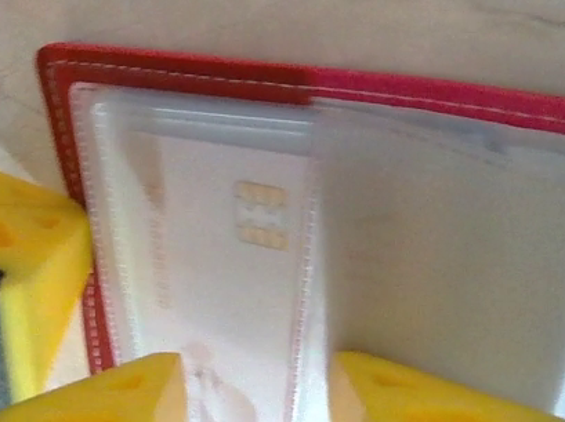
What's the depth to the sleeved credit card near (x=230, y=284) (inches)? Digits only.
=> 4
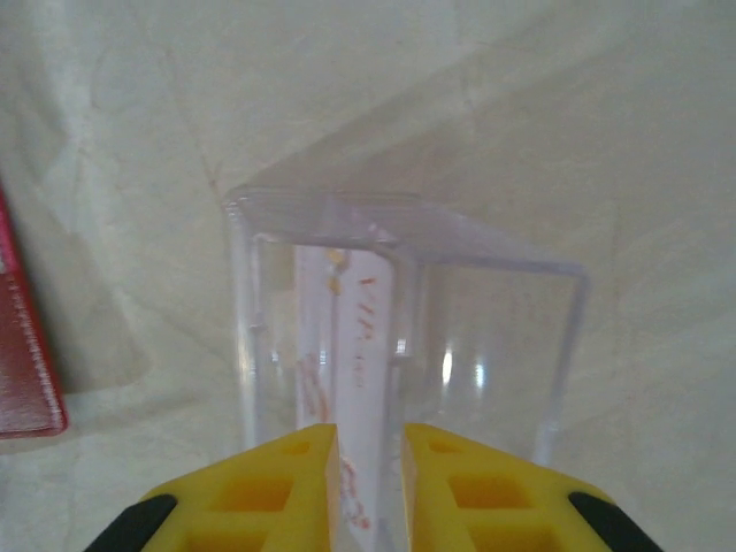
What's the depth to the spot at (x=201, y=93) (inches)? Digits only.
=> 5
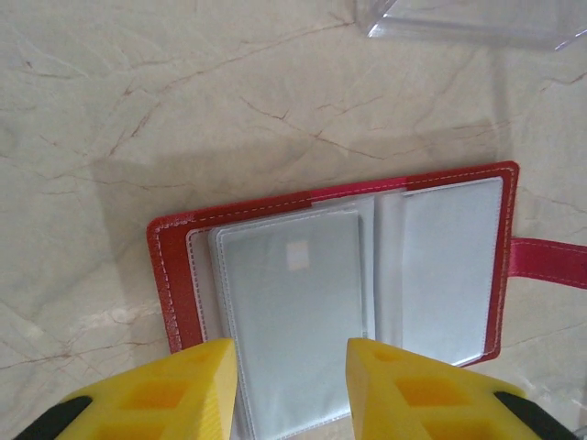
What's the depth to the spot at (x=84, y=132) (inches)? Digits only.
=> 4
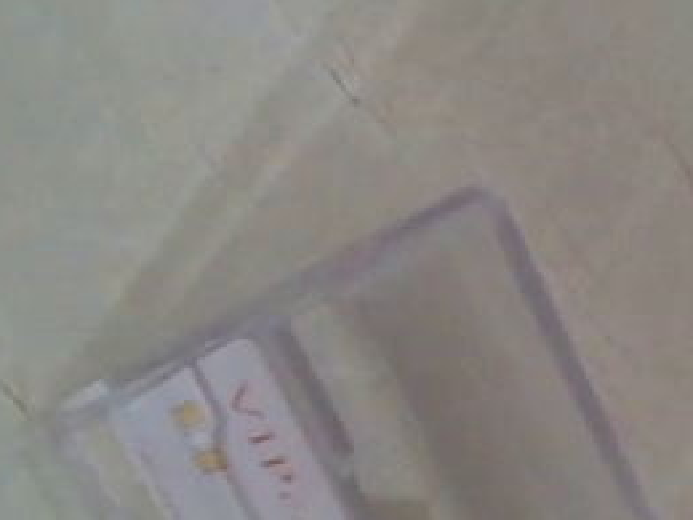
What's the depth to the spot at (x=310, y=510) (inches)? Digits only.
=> 8
